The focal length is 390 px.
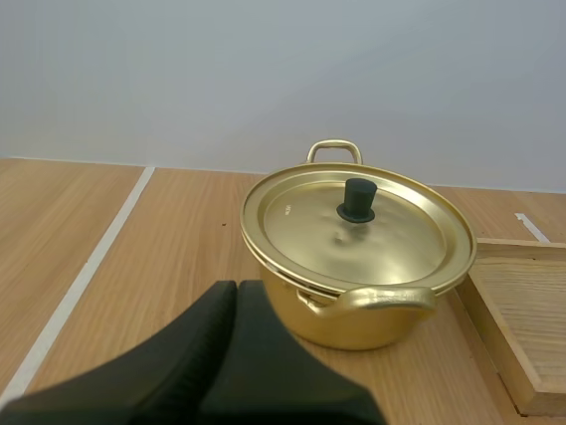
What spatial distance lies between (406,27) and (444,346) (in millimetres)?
319

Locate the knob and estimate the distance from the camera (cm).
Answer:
(357, 201), 27.2 cm

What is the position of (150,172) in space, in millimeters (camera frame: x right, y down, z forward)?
(-165, -50, 483)

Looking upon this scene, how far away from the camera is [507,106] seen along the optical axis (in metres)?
0.45

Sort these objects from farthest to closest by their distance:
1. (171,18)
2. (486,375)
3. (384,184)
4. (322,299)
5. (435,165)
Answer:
(435,165)
(171,18)
(384,184)
(486,375)
(322,299)

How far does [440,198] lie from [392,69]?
184mm

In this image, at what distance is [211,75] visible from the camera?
1.420 feet

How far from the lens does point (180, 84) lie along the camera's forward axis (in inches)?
17.24

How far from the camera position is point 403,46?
0.42m

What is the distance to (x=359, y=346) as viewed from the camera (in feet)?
0.88

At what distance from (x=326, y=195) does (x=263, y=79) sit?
7.52 inches

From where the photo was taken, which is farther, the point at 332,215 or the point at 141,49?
the point at 141,49

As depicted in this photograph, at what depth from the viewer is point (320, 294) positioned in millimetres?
227

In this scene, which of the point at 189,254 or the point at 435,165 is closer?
the point at 189,254

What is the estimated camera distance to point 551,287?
0.34 metres

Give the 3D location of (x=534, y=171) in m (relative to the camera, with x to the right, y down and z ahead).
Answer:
(0.326, -0.053, 0.496)

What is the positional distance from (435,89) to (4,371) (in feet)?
1.54

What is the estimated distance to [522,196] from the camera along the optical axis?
0.50 metres
